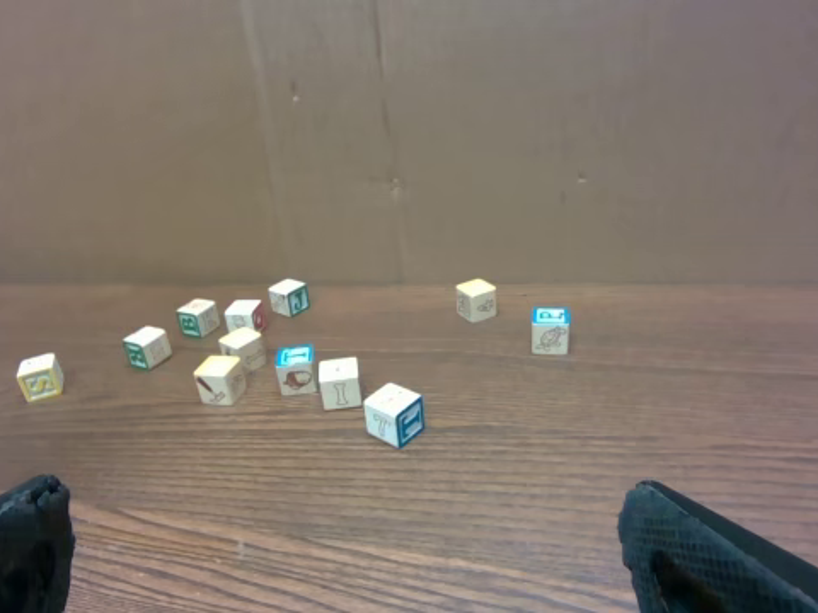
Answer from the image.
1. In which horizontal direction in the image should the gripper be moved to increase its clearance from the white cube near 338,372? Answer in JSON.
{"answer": "right"}
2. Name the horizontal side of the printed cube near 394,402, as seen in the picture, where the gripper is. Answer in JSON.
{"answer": "left"}
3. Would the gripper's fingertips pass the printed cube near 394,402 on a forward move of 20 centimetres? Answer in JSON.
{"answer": false}
